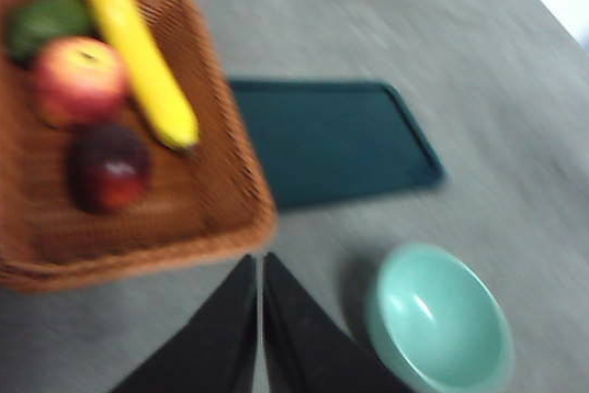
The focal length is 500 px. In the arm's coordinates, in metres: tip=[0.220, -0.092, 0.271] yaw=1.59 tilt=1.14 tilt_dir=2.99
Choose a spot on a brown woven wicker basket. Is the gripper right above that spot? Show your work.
Brown woven wicker basket: at (218, 214)
Spot straight below the gripper: below the image
Gap right in the image ≈ 0.042 m
Gap up in the image ≈ 0.173 m
Image right, in the arm's axes = (cos(yaw), sin(yaw)) = (cos(1.59), sin(1.59)) = (-0.019, 1.000)
Image up, in the arm's axes = (-sin(yaw), cos(yaw)) = (-1.000, -0.019)
Move = gap right × image right + gap up × image up = 0.042 × (-0.019, 1.000) + 0.173 × (-1.000, -0.019) = (-0.174, 0.039) m
New position = tip + move = (0.220, -0.092) + (-0.174, 0.039) = (0.046, -0.053) m
Distance to move = √((-0.174)² + 0.039²) = 0.178 m
Lined up (within 0.02 m)? 0.178 ≥ 0.02, so no
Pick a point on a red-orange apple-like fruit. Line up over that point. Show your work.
Red-orange apple-like fruit: at (78, 79)
Spot straight below the gripper: below the image
Gap right in the image ≈ -0.085 m
Gap up in the image ≈ 0.226 m
Image right, in the arm's axes = (cos(yaw), sin(yaw)) = (cos(1.59), sin(1.59)) = (-0.019, 1.000)
Image up, in the arm's axes = (-sin(yaw), cos(yaw)) = (-1.000, -0.019)
Move = gap right × image right + gap up × image up = -0.085 × (-0.019, 1.000) + 0.226 × (-1.000, -0.019) = (-0.224, -0.089) m
New position = tip + move = (0.220, -0.092) + (-0.224, -0.089) = (-0.004, -0.181) m
Distance to move = √((-0.224)² + (-0.089)²) = 0.241 m
Lined up before the move (within 0.02 m)? 0.241 ≥ 0.02, so no
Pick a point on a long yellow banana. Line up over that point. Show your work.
Long yellow banana: at (137, 48)
Spot straight below the gripper: below the image
Gap right in the image ≈ -0.051 m
Gap up in the image ≈ 0.294 m
Image right, in the arm's axes = (cos(yaw), sin(yaw)) = (cos(1.59), sin(1.59)) = (-0.019, 1.000)
Image up, in the arm's axes = (-sin(yaw), cos(yaw)) = (-1.000, -0.019)
Move = gap right × image right + gap up × image up = -0.051 × (-0.019, 1.000) + 0.294 × (-1.000, -0.019) = (-0.293, -0.057) m
New position = tip + move = (0.220, -0.092) + (-0.293, -0.057) = (-0.073, -0.149) m
Distance to move = √((-0.293)² + (-0.057)²) = 0.298 m
Lined up before the move (within 0.02 m)? 0.298 ≥ 0.02, so no
